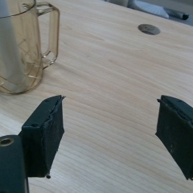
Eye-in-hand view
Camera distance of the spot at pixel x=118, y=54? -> Looks like 304mm.
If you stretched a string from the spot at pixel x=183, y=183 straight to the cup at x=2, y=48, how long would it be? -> It comes to 219mm.
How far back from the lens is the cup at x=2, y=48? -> It's 171mm away.
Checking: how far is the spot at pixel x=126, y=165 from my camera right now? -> Somewhere near 174mm.
